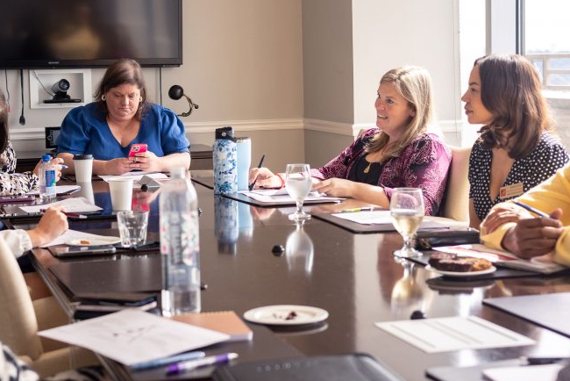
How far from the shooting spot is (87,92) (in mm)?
5464

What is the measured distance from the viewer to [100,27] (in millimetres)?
5383

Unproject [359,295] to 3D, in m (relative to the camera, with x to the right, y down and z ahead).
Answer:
(0.14, 0.19, 1.66)

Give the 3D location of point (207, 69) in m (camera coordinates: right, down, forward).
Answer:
(-0.49, -0.76, 5.70)

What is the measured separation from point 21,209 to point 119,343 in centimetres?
170

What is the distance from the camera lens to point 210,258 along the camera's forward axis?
2.04 m

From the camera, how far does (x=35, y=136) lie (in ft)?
17.5

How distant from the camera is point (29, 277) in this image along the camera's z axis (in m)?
2.74

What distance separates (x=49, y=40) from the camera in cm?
529

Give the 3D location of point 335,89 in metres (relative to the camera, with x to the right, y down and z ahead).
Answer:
(0.30, -0.60, 5.36)

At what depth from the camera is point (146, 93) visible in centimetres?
436

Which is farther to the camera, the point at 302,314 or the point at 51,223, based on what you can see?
the point at 51,223

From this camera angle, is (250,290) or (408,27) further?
(408,27)

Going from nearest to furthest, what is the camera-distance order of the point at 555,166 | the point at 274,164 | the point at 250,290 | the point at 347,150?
the point at 250,290
the point at 555,166
the point at 347,150
the point at 274,164

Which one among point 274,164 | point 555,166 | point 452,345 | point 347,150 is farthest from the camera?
point 274,164

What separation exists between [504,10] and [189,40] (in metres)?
1.93

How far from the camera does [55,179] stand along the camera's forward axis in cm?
330

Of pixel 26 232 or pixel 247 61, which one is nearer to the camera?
pixel 26 232

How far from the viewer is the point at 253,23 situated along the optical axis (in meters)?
5.75

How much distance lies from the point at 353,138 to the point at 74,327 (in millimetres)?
3863

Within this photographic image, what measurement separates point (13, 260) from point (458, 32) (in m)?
3.77

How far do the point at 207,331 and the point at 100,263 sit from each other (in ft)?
2.21

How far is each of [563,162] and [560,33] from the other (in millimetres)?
1636
